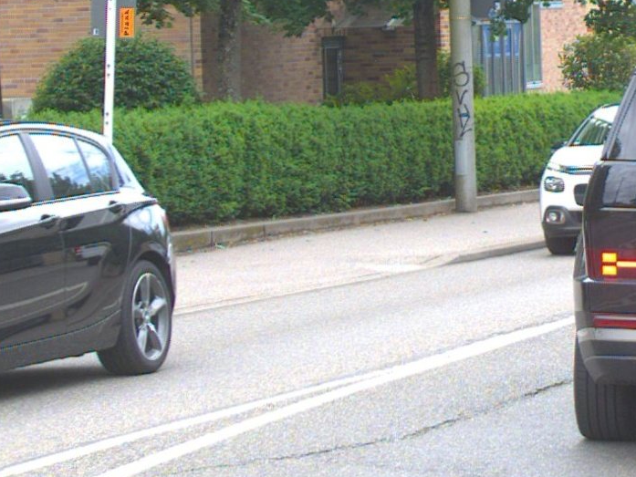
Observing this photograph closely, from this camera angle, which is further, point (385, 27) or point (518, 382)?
point (385, 27)

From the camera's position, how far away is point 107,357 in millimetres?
16364

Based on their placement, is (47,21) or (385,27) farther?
(385,27)

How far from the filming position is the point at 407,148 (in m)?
37.8

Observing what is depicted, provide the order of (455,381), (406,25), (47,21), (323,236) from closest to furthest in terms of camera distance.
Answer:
(455,381) → (323,236) → (47,21) → (406,25)

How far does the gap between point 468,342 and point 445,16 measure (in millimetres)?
33151

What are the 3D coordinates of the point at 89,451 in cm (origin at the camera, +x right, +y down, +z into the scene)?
(-96, 89, 1320)

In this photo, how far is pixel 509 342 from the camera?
18635 millimetres

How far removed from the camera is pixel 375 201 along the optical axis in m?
37.3

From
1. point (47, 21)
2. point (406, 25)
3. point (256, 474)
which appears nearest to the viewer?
point (256, 474)

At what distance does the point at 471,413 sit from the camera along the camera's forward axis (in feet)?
48.6

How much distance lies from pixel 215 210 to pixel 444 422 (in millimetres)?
17520

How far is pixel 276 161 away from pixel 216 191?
180cm

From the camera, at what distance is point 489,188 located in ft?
128

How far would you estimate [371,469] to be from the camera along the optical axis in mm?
12702

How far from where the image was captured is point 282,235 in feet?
107

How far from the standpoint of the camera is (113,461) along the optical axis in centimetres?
1281

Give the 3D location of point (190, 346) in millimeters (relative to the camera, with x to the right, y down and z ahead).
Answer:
(-703, 588, 17194)

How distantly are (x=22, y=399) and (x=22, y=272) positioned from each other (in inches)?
36.6

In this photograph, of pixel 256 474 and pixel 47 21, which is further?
pixel 47 21

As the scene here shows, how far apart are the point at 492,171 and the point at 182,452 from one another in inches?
1029

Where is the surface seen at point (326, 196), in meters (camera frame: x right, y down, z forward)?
(0.09, -0.47, 35.25)

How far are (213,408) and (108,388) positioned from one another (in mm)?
1521
